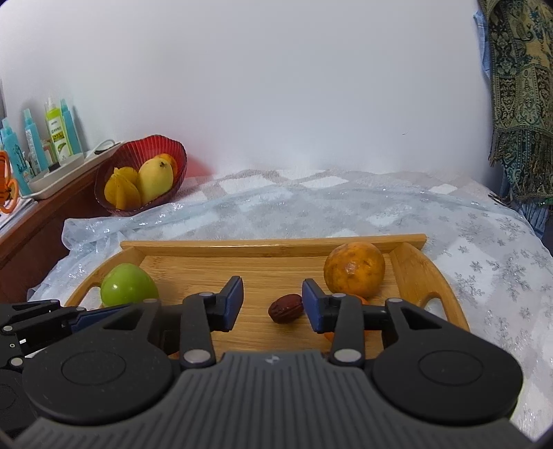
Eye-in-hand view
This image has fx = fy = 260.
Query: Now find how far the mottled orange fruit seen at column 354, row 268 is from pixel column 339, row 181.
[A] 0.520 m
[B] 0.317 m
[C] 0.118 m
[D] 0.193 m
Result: B
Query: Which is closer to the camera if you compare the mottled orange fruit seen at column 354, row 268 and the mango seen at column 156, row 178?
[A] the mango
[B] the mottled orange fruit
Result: B
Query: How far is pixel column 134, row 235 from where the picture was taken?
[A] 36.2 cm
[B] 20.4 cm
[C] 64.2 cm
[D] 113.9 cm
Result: A
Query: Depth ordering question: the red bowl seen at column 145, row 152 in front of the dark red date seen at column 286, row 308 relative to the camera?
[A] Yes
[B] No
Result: B
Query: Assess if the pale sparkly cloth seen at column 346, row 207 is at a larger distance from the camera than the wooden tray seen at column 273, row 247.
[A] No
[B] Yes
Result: B
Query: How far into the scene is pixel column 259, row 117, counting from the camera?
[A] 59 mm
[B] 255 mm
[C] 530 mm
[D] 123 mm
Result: C
